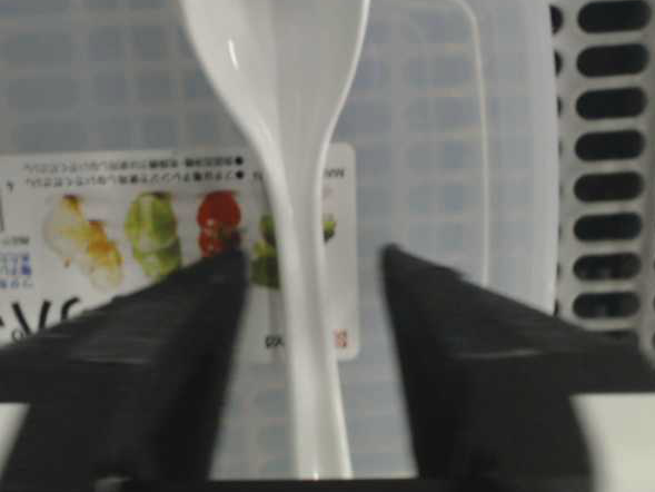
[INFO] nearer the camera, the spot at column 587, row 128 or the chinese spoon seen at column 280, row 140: chinese spoon seen at column 280, row 140
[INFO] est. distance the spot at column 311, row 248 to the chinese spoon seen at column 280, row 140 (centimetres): 2.6
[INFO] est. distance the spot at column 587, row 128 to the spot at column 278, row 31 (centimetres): 13.8
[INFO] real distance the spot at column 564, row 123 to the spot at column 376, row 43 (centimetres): 10.9
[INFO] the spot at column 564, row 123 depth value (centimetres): 24.4
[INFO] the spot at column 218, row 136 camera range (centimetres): 16.4
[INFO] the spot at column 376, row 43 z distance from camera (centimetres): 16.1
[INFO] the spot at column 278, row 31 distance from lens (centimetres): 15.1
